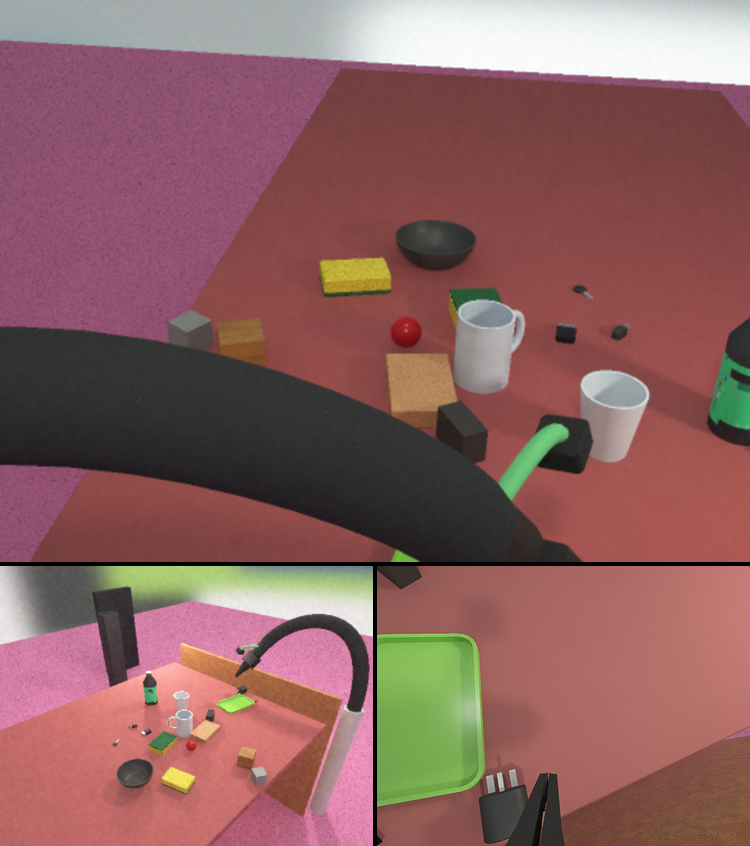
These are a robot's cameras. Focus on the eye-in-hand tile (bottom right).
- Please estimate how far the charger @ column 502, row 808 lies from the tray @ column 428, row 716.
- about 4.9in
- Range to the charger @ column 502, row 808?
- about 6.8in
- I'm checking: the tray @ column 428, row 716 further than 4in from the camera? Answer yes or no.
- yes
